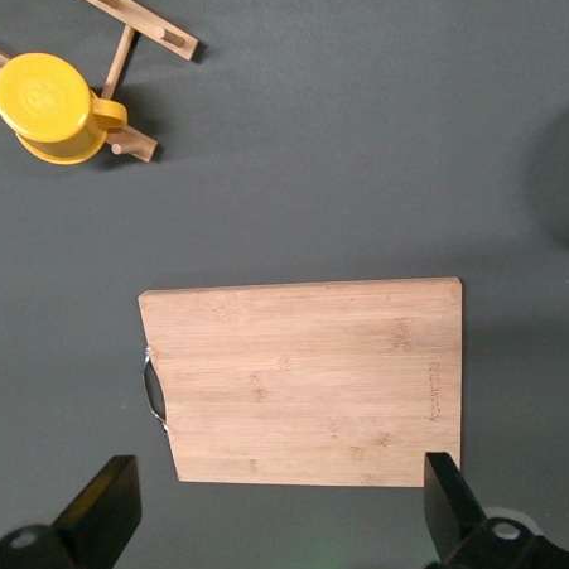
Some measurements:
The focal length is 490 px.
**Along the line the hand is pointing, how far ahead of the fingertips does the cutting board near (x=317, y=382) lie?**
about 35.0 cm

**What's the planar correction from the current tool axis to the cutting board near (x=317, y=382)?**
right 1.3 cm, down 5.6 cm

